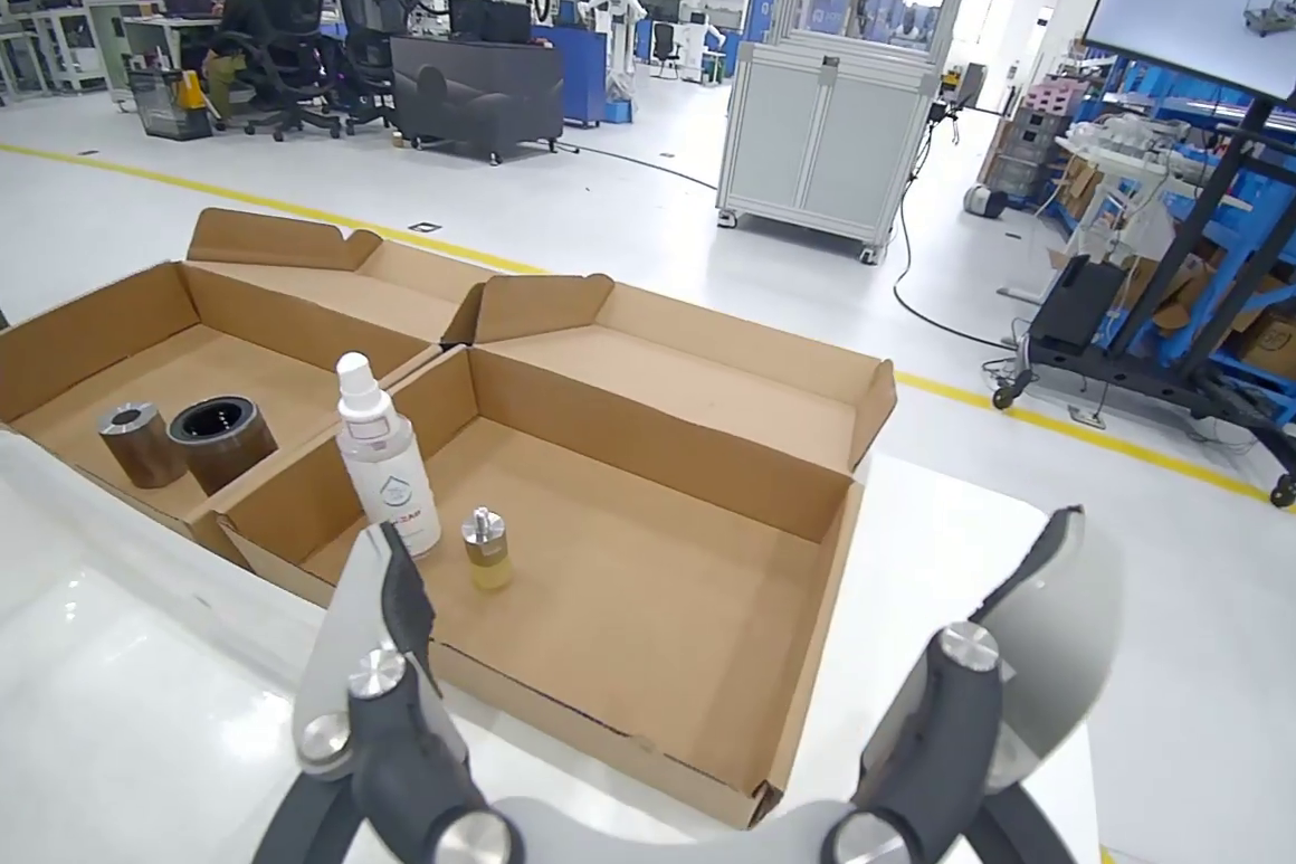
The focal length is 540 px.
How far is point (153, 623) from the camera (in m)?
0.299
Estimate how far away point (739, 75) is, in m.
2.146
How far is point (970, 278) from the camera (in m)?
2.582
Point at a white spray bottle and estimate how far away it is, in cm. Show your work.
Location: (380, 467)
Edge pixels: (346, 467), (417, 443)
Size in the image = sqrt((417 - 346)**2 + (467 - 443)**2) = 75 px
Actual size ~ 4.0 cm
Depth = focal length * actual size / size in the image = 540 * 4.0 / 75 = 28.8 cm
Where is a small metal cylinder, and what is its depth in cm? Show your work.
Location: (132, 444)
Edge pixels: (120, 408), (163, 486)
Size in the image = sqrt((163 - 120)**2 + (486 - 408)**2) = 89 px
Actual size ~ 6.0 cm
Depth = focal length * actual size / size in the image = 540 * 6.0 / 89 = 36.4 cm
